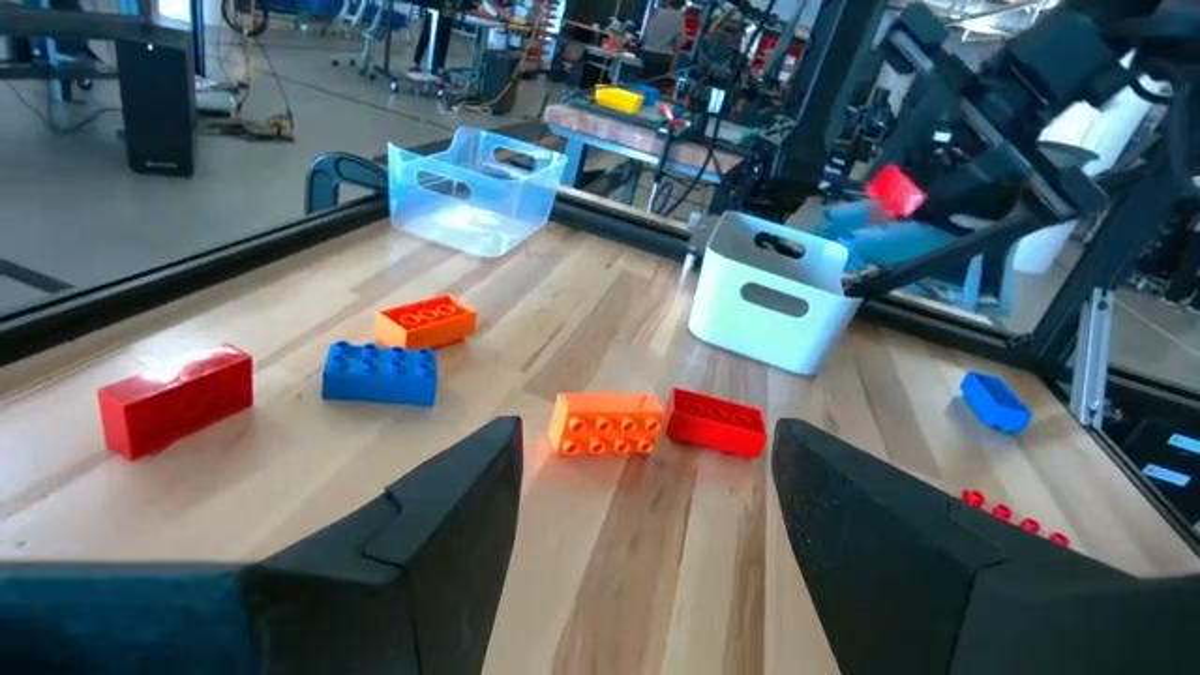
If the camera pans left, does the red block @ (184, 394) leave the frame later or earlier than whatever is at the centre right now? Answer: Later
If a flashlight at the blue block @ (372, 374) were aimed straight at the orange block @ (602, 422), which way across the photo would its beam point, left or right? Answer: Right
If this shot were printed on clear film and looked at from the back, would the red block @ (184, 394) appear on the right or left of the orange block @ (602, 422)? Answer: Right
